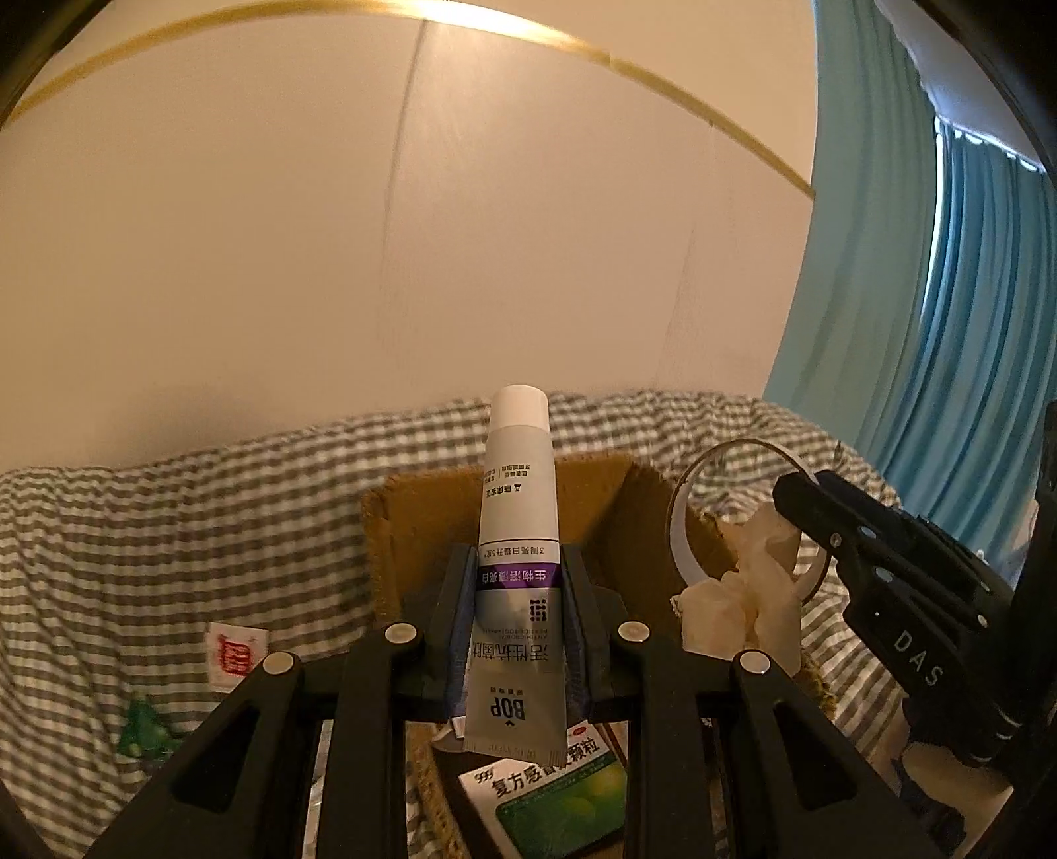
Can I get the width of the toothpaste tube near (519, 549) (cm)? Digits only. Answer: 2.3
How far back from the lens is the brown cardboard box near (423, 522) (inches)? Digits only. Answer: 11.7
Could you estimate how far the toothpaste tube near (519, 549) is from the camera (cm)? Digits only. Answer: 10.8
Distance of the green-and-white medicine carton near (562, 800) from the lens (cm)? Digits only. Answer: 16.4
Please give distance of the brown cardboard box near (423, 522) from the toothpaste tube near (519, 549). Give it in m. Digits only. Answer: 0.204
